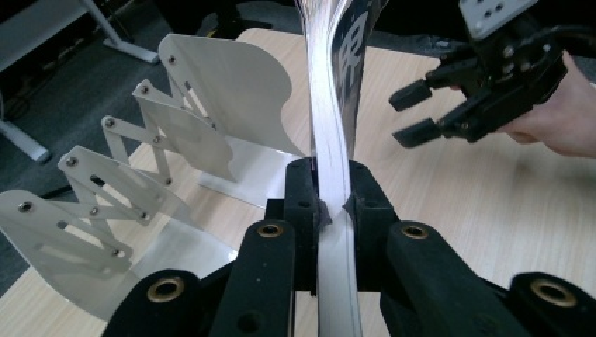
Q: How far from the spot at pixel (55, 75) is the spot at pixel (121, 160) in m? Leave out the unit.
A: 2.158
Q: Compute the depth of the spot at pixel (0, 159) in camera coordinates. Report lengths in m. Leave out the unit.
A: 1.519
Q: Between the spot at pixel (55, 75) and the spot at pixel (433, 48), which is nearer the lens?
A: spot at pixel (433, 48)
Q: Is the spot at pixel (121, 160) further back in the scene than the spot at pixel (380, 214)? Reply YES or NO.
A: YES.
Q: please estimate depth for the spot at pixel (301, 69)
Report lengths in m. Leave out the unit.
A: 0.505
Q: How far is the spot at pixel (411, 59) from me, looking through this camera in m? Leave out the unit.
A: 0.475
Q: Straight-line distance, the spot at pixel (301, 69) to the spot at pixel (411, 59) in m? Leave out the unit.
A: 0.174
